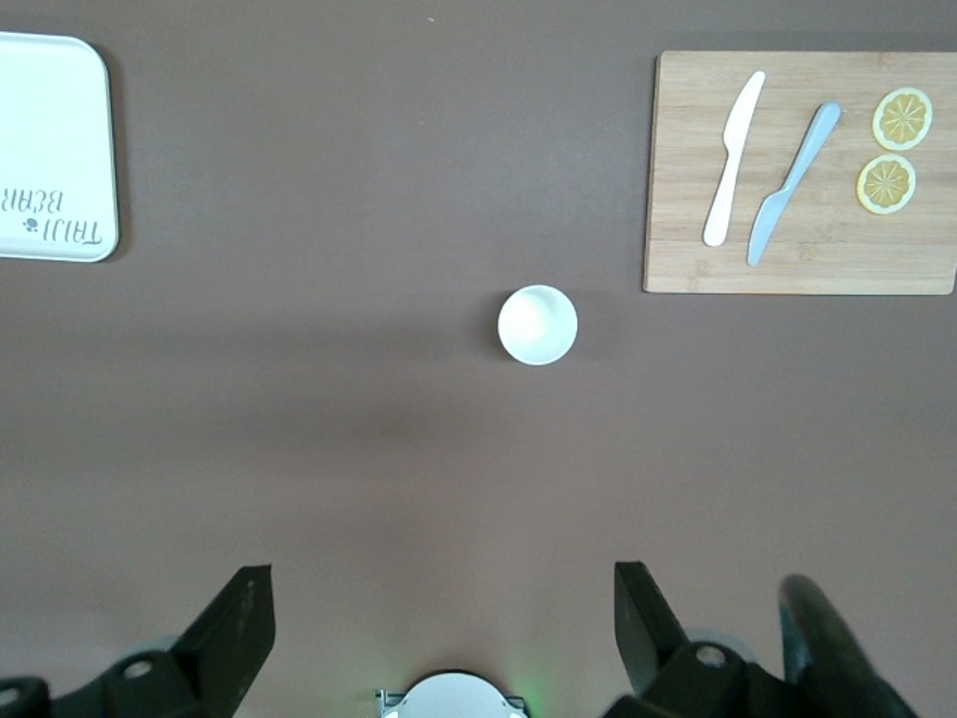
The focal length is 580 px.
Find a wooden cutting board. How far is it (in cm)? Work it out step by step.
Location: (829, 247)
Opposite edges: (800, 292), (802, 53)
Span in the image = sqrt((802 - 800)**2 + (292 - 53)**2) = 239 px
Real span ~ 24.1 cm
Distance = focal length * real span / span in the image = 580 * 24.1 / 239 = 58.5 cm
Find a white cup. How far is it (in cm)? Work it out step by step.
Location: (536, 317)
Opposite edges: (498, 325), (576, 325)
Span in the image = 576 - 498 = 78 px
Real span ~ 8.0 cm
Distance = focal length * real span / span in the image = 580 * 8.0 / 78 = 59.5 cm
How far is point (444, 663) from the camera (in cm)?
72.8
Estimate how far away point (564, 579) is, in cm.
70.4
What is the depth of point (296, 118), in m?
0.60
